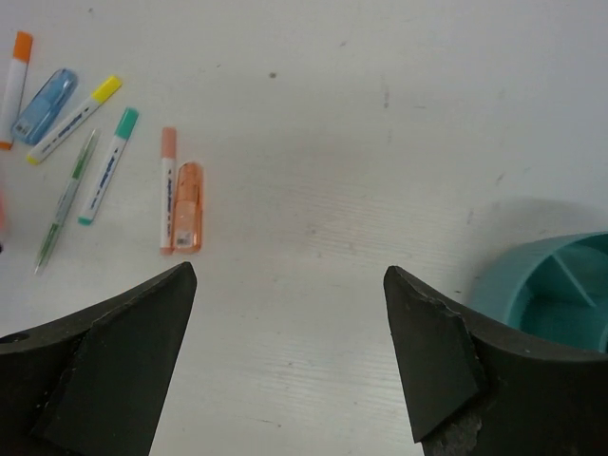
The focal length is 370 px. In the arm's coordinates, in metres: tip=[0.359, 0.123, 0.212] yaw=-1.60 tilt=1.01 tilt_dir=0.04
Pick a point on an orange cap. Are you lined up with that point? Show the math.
Orange cap: at (24, 40)
Spot straight below the gripper: (319, 275)
Offset right in the image ≈ -0.306 m
Offset up in the image ≈ 0.238 m
Image right, in the arm's axes = (cos(yaw), sin(yaw)) = (cos(-1.60), sin(-1.60)) = (-0.029, -1.000)
Image up, in the arm's axes = (-sin(yaw), cos(yaw)) = (1.000, -0.029)
Move = offset right × image right + offset up × image up = -0.306 × (-0.029, -1.000) + 0.238 × (1.000, -0.029) = (0.247, 0.299) m
New position = tip + move = (0.359, 0.123) + (0.247, 0.299) = (0.606, 0.422) m
Length of the move = √(0.247² + 0.299²) = 0.388 m
Lined up (within 0.02 m)? 0.388 ≥ 0.02, so no
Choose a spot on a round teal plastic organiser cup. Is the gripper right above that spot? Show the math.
Round teal plastic organiser cup: at (545, 289)
Spot straight below the gripper: (319, 275)
Offset right in the image ≈ 0.178 m
Offset up in the image ≈ -0.008 m
Image right, in the arm's axes = (cos(yaw), sin(yaw)) = (cos(-1.60), sin(-1.60)) = (-0.029, -1.000)
Image up, in the arm's axes = (-sin(yaw), cos(yaw)) = (1.000, -0.029)
Move = offset right × image right + offset up × image up = 0.178 × (-0.029, -1.000) + (-0.008) × (1.000, -0.029) = (-0.013, -0.178) m
New position = tip + move = (0.359, 0.123) + (-0.013, -0.178) = (0.346, -0.055) m
Length of the move = √((-0.013)² + (-0.178)²) = 0.178 m
Lined up (within 0.02 m)? 0.178 ≥ 0.02, so no
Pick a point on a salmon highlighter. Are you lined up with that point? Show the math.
Salmon highlighter: at (188, 199)
Spot straight below the gripper: (319, 275)
Offset right in the image ≈ -0.122 m
Offset up in the image ≈ 0.070 m
Image right, in the arm's axes = (cos(yaw), sin(yaw)) = (cos(-1.60), sin(-1.60)) = (-0.029, -1.000)
Image up, in the arm's axes = (-sin(yaw), cos(yaw)) = (1.000, -0.029)
Move = offset right × image right + offset up × image up = -0.122 × (-0.029, -1.000) + 0.070 × (1.000, -0.029) = (0.074, 0.120) m
New position = tip + move = (0.359, 0.123) + (0.074, 0.120) = (0.433, 0.243) m
Length of the move = √(0.074² + 0.120²) = 0.141 m
Lined up (within 0.02 m)? 0.141 ≥ 0.02, so no
